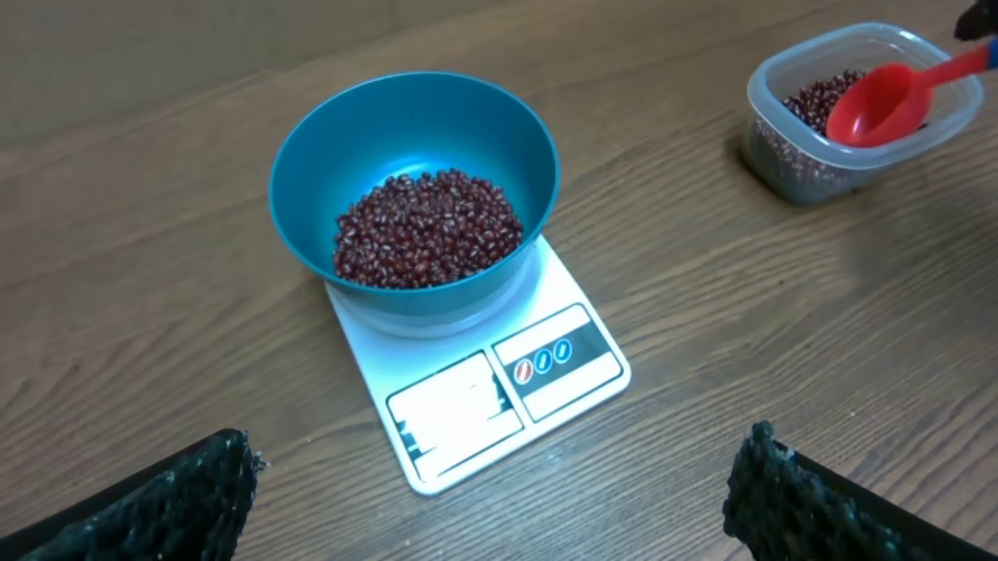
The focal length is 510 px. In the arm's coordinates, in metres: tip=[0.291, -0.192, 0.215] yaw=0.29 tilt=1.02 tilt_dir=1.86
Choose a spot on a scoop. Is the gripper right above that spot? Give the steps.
Scoop: pixel (881, 109)
Spot straight below the gripper: (496, 553)
Offset right in the picture ≈ 0.280 m
Offset up in the picture ≈ 0.282 m
Picture right, in the arm's axes = (cos(yaw), sin(yaw)) = (cos(0.29), sin(0.29)) = (0.958, 0.286)
Picture up, in the arm's axes = (-sin(yaw), cos(yaw)) = (-0.286, 0.958)
Move = offset right × picture right + offset up × picture up = 0.280 × (0.958, 0.286) + 0.282 × (-0.286, 0.958) = (0.188, 0.350) m
New position = tip + move = (0.291, -0.192) + (0.188, 0.350) = (0.479, 0.158) m
Distance to move = √(0.188² + 0.350²) = 0.397 m
Lined up (within 0.02 m)? 0.397 ≥ 0.02, so no
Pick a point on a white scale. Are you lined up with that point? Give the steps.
White scale: pixel (487, 373)
Spot straight below the gripper: (496, 553)
Offset right in the picture ≈ -0.007 m
Offset up in the picture ≈ 0.098 m
Picture right, in the arm's axes = (cos(yaw), sin(yaw)) = (cos(0.29), sin(0.29)) = (0.958, 0.286)
Picture up, in the arm's axes = (-sin(yaw), cos(yaw)) = (-0.286, 0.958)
Move = offset right × picture right + offset up × picture up = -0.007 × (0.958, 0.286) + 0.098 × (-0.286, 0.958) = (-0.035, 0.092) m
New position = tip + move = (0.291, -0.192) + (-0.035, 0.092) = (0.256, -0.100) m
Distance to move = √((-0.035)² + 0.092²) = 0.098 m
Lined up (within 0.02 m)? 0.098 ≥ 0.02, so no
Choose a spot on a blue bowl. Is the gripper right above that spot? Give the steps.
Blue bowl: pixel (414, 123)
Spot straight below the gripper: (496, 553)
Offset right in the picture ≈ -0.061 m
Offset up in the picture ≈ 0.262 m
Picture right, in the arm's axes = (cos(yaw), sin(yaw)) = (cos(0.29), sin(0.29)) = (0.958, 0.286)
Picture up, in the arm's axes = (-sin(yaw), cos(yaw)) = (-0.286, 0.958)
Move = offset right × picture right + offset up × picture up = -0.061 × (0.958, 0.286) + 0.262 × (-0.286, 0.958) = (-0.133, 0.234) m
New position = tip + move = (0.291, -0.192) + (-0.133, 0.234) = (0.158, 0.042) m
Distance to move = √((-0.133)² + 0.234²) = 0.269 m
Lined up (within 0.02 m)? 0.269 ≥ 0.02, so no
